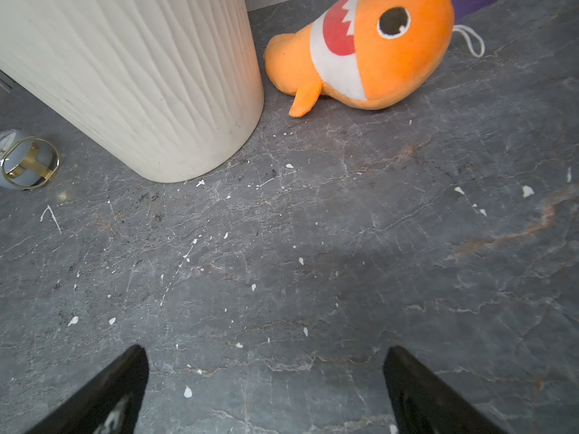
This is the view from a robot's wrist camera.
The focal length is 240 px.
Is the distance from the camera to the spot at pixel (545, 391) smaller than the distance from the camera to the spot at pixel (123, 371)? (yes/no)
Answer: no
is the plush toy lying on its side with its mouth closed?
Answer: no, its mouth is open
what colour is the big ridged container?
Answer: it's a creamy white.
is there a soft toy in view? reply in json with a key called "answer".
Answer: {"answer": "yes"}
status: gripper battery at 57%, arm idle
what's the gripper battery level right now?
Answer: 57%
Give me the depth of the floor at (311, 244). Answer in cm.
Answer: The camera sees the floor at (311, 244) at a depth of 23.4 centimeters.
